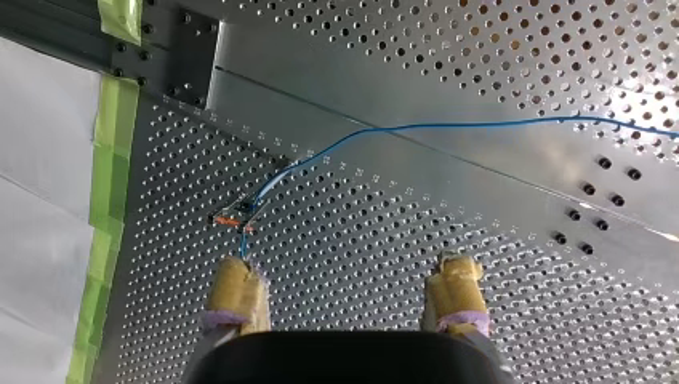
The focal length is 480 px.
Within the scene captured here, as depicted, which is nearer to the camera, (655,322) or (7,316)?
(655,322)

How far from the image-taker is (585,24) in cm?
43.8

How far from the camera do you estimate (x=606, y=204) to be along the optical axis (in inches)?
19.42

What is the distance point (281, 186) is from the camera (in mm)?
568

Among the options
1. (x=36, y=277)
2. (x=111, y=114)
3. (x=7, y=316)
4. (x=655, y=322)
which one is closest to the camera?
(x=655, y=322)

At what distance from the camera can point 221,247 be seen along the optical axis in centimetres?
61.9

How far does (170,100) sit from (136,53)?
0.06 meters

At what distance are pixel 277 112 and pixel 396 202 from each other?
0.17 meters

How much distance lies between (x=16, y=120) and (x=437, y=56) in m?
0.53

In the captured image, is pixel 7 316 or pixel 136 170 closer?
pixel 136 170

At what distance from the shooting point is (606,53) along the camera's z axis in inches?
17.61

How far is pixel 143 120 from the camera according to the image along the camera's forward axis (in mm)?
575

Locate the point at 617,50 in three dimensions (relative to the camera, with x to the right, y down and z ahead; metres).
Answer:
(0.251, -0.141, 0.440)

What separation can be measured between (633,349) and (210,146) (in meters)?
0.54

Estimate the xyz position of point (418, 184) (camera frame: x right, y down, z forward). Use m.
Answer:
(0.085, -0.023, 0.530)

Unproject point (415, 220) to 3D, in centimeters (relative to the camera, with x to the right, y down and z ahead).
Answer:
(8.4, 1.6, 54.6)

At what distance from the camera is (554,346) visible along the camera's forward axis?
0.57m

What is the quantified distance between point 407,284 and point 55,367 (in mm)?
601

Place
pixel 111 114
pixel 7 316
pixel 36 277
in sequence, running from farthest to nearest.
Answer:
pixel 7 316
pixel 36 277
pixel 111 114

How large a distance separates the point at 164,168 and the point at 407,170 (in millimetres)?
298

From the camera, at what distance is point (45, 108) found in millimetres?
603

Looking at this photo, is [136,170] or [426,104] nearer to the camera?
[426,104]

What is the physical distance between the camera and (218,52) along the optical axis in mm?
523
